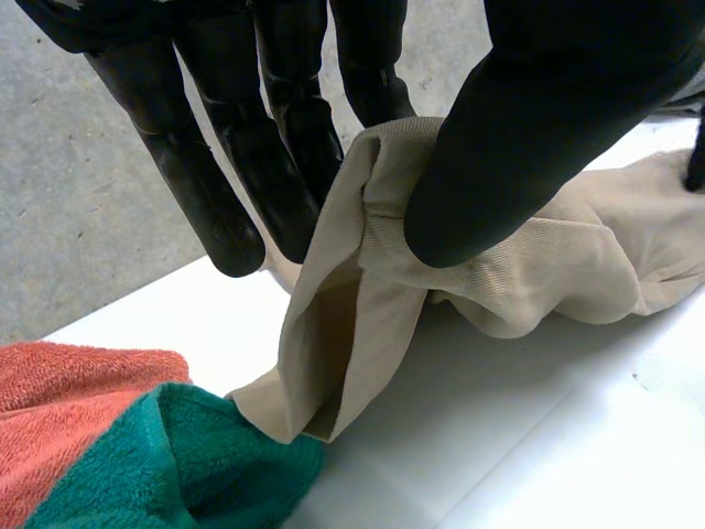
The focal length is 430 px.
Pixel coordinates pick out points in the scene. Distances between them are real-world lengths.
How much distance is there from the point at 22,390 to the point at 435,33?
0.82 m

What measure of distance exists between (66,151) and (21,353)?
37.8 centimetres

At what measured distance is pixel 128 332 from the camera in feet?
1.76

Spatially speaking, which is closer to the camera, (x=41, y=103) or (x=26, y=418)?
(x=26, y=418)

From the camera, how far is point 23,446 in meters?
0.22

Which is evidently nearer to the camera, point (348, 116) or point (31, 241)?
point (31, 241)

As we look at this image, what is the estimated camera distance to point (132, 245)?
0.60m

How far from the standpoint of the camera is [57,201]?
1.772 feet

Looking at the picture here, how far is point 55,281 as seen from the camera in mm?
559

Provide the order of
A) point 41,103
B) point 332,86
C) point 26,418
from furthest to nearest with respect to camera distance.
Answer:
point 332,86 → point 41,103 → point 26,418

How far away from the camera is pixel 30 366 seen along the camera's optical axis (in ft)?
0.82

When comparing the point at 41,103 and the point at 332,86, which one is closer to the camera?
the point at 41,103

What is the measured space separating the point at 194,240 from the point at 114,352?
1.253 feet

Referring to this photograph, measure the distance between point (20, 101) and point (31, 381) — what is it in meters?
0.41

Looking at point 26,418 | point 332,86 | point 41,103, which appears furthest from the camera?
point 332,86

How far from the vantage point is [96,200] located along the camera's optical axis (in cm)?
56.3

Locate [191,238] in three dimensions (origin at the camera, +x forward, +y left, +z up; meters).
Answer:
(0.641, 0.241, 0.044)

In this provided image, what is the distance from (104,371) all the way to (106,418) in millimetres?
39

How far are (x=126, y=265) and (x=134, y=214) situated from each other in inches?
2.84

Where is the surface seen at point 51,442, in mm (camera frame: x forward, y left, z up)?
(223, 157, -91)

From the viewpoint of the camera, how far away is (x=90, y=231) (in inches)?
22.37

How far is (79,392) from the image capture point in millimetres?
262

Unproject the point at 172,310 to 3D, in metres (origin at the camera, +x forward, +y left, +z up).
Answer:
(0.555, 0.233, -0.054)
